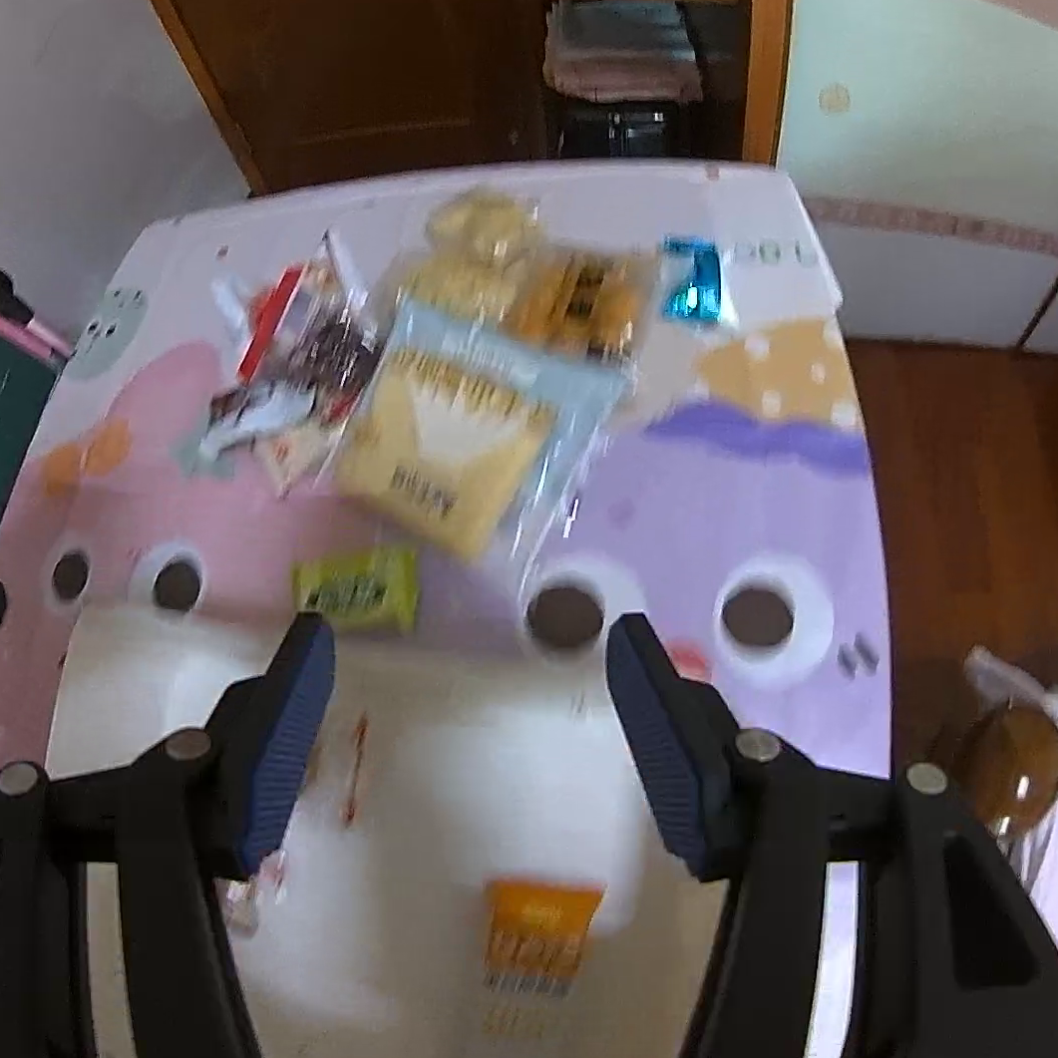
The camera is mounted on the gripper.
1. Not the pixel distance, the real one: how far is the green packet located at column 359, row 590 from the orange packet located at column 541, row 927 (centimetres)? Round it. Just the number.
20
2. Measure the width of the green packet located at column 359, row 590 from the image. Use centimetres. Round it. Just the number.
4
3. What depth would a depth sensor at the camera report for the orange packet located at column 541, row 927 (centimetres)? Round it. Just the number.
22
